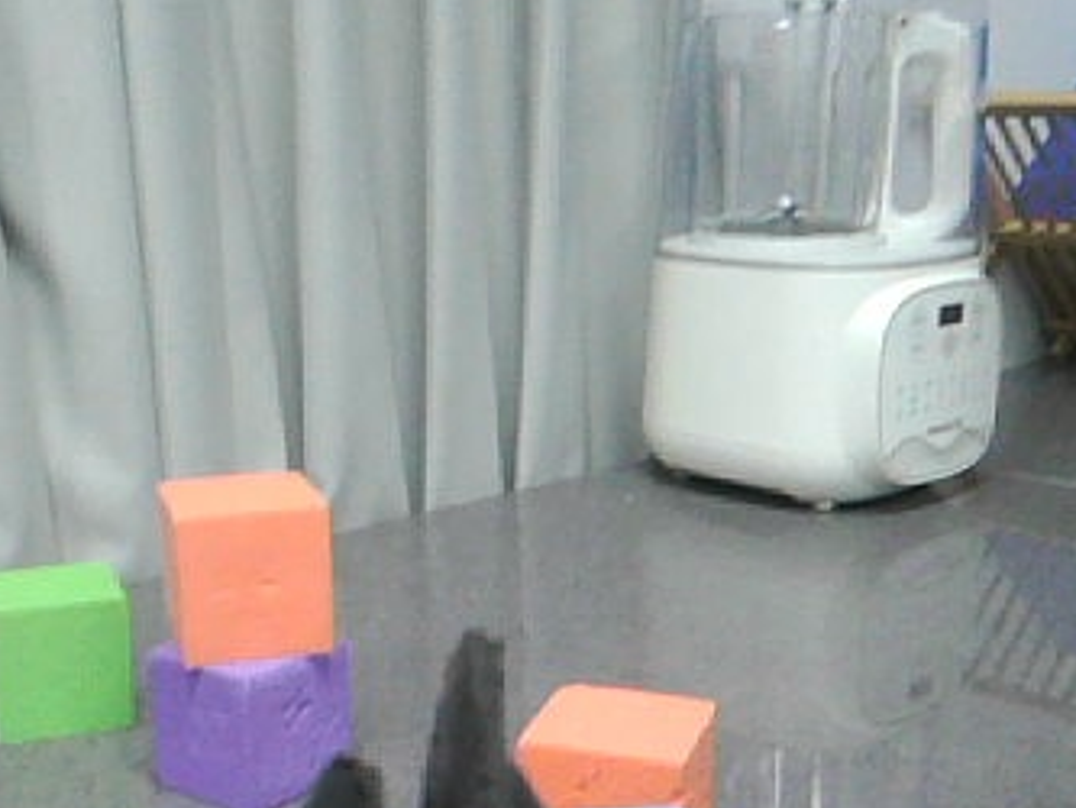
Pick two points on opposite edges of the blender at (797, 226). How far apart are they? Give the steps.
Actual size ≈ 22.5 cm
Edges: (660, 226), (987, 226)
Size in the image = 987 − 660 = 327 px
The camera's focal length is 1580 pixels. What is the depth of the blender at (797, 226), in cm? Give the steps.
Depth = focal length × actual size / size in the image = 1580 × 22.5 / 327 = 108.7 cm
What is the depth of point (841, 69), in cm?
105.3
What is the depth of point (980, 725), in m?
0.718
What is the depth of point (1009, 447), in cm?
124.4
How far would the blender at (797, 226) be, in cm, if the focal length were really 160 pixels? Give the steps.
Depth = focal length × actual size / size in the image = 160 × 22.5 / 327 = 11.0 cm
